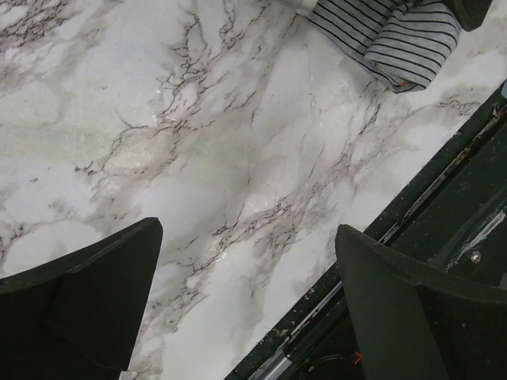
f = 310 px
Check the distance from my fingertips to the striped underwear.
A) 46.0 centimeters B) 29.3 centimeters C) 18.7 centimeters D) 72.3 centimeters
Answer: C
